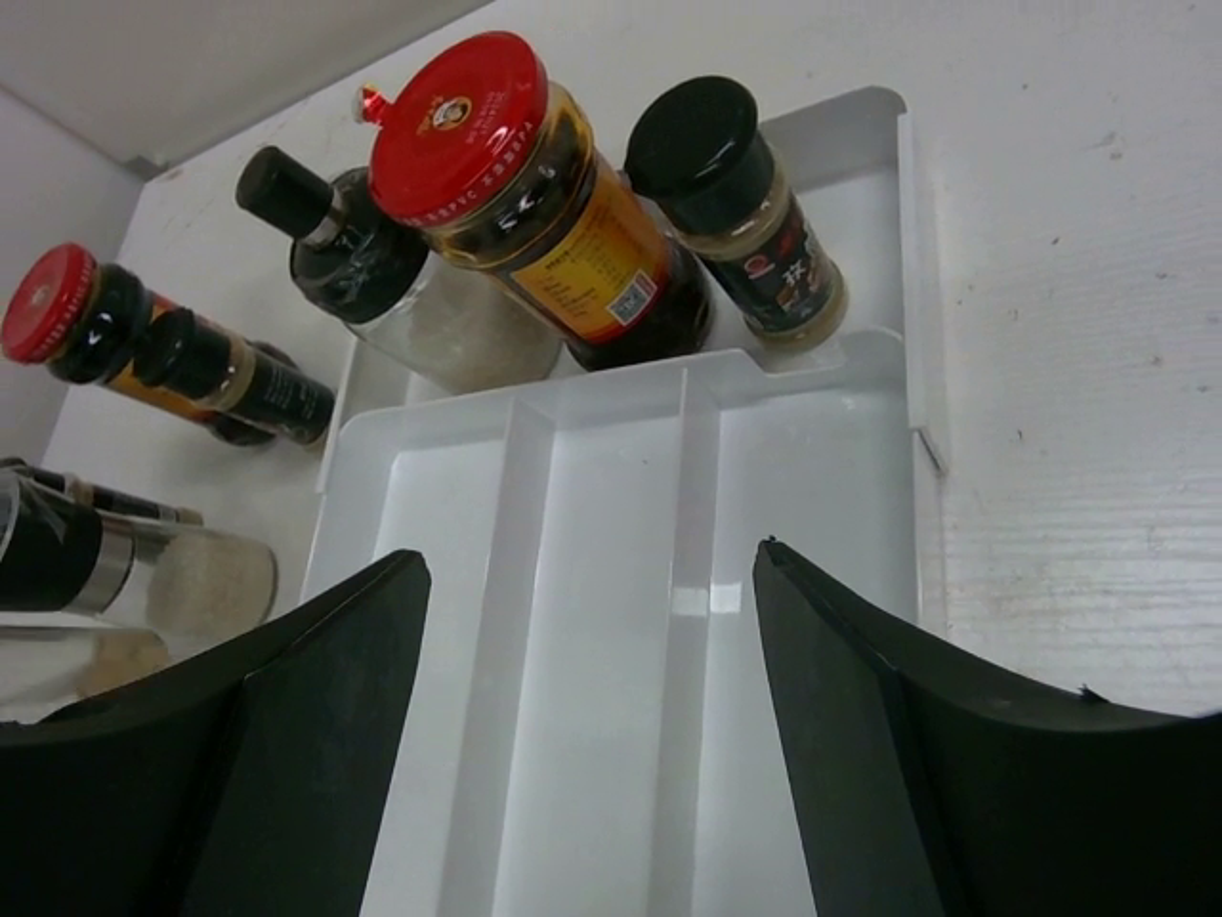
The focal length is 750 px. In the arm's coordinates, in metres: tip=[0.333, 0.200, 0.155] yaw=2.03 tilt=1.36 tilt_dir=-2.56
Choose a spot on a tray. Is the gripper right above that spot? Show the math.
Tray: pixel (592, 768)
Spot straight below the gripper: (806, 667)
Error right in the image ≈ -0.084 m
Error up in the image ≈ -0.028 m
Image right, in the arm's axes = (cos(yaw), sin(yaw)) = (cos(2.03), sin(2.03)) = (-0.443, 0.896)
Image up, in the arm's axes = (-sin(yaw), cos(yaw)) = (-0.896, -0.443)
Move = error right × image right + error up × image up = -0.084 × (-0.443, 0.896) + (-0.028) × (-0.896, -0.443) = (0.062, -0.063) m
Target = tip + move = (0.333, 0.200) + (0.062, -0.063) = (0.395, 0.137) m
Length of the move = √(0.062² + (-0.063)²) = 0.088 m
Lined up (within 0.02 m)? 0.088 ≥ 0.02, so no
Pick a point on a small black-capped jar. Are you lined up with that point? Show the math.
Small black-capped jar: pixel (701, 161)
Spot straight below the gripper: (806, 667)
Error right in the image ≈ 0.022 m, after correcting for the viewing angle (in raw pixels, the point is left of the landing spot)
Error up in the image ≈ 0.119 m
Image right, in the arm's axes = (cos(yaw), sin(yaw)) = (cos(2.03), sin(2.03)) = (-0.443, 0.896)
Image up, in the arm's axes = (-sin(yaw), cos(yaw)) = (-0.896, -0.443)
Move = error right × image right + error up × image up = 0.022 × (-0.443, 0.896) + 0.119 × (-0.896, -0.443) = (-0.116, -0.033) m
Target = tip + move = (0.333, 0.200) + (-0.116, -0.033) = (0.217, 0.167) m
Length of the move = √((-0.116)² + (-0.033)²) = 0.121 m
Lined up (within 0.02 m)? 0.121 ≥ 0.02, so no
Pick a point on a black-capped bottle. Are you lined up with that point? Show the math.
Black-capped bottle: pixel (193, 358)
Spot straight below the gripper: (806, 667)
Error right in the image ≈ -0.239 m
Error up in the image ≈ 0.151 m
Image right, in the arm's axes = (cos(yaw), sin(yaw)) = (cos(2.03), sin(2.03)) = (-0.443, 0.896)
Image up, in the arm's axes = (-sin(yaw), cos(yaw)) = (-0.896, -0.443)
Move = error right × image right + error up × image up = -0.239 × (-0.443, 0.896) + 0.151 × (-0.896, -0.443) = (-0.029, -0.281) m
Target = tip + move = (0.333, 0.200) + (-0.029, -0.281) = (0.304, -0.081) m
Length of the move = √((-0.029)² + (-0.281)²) = 0.282 m
Lined up (within 0.02 m)? 0.282 ≥ 0.02, so no
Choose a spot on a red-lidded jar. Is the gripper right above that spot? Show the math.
Red-lidded jar: pixel (485, 161)
Spot straight below the gripper: (806, 667)
Error right in the image ≈ -0.030 m
Error up in the image ≈ 0.121 m
Image right, in the arm's axes = (cos(yaw), sin(yaw)) = (cos(2.03), sin(2.03)) = (-0.443, 0.896)
Image up, in the arm's axes = (-sin(yaw), cos(yaw)) = (-0.896, -0.443)
Move = error right × image right + error up × image up = -0.030 × (-0.443, 0.896) + 0.121 × (-0.896, -0.443) = (-0.095, -0.080) m
Target = tip + move = (0.333, 0.200) + (-0.095, -0.080) = (0.238, 0.120) m
Length of the move = √((-0.095)² + (-0.080)²) = 0.124 m
Lined up (within 0.02 m)? 0.124 ≥ 0.02, so no
